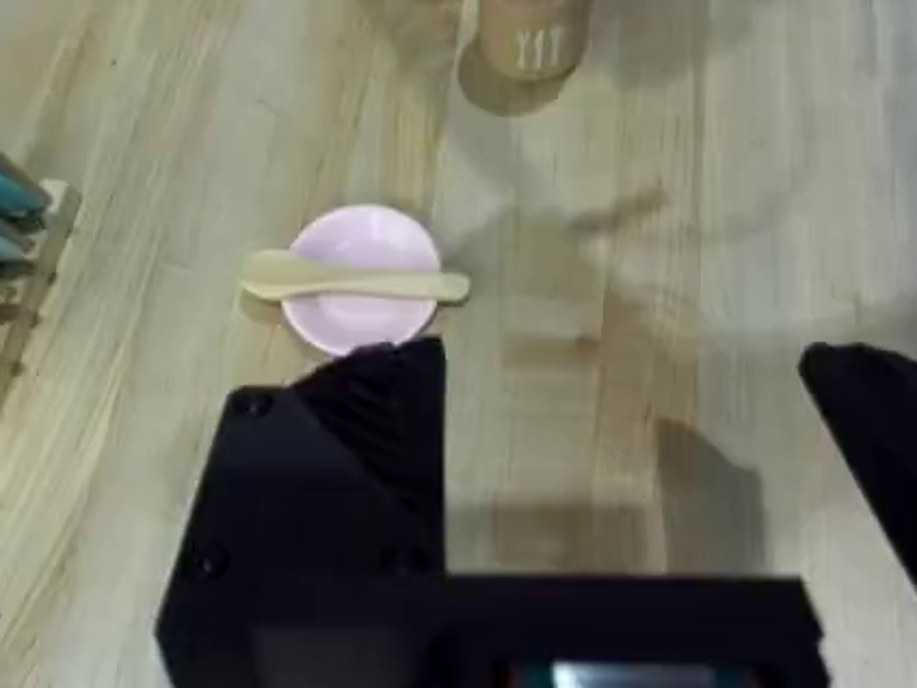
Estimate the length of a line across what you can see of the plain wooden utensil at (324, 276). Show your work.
True size ~ 10.9 cm
Edge pixels: (241, 275), (468, 278)
Apparent size = sqrt((468 - 241)**2 + (278 - 275)**2) = 227 px
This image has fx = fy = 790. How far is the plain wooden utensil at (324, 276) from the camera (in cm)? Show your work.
Depth = focal length * true size / apparent size = 790 * 10.9 / 227 = 37.9 cm
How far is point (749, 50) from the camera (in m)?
0.431
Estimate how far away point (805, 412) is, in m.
0.361
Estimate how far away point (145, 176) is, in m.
0.423
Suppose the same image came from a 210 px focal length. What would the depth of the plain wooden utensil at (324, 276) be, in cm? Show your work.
Depth = focal length * true size / apparent size = 210 * 10.9 / 227 = 10.1 cm
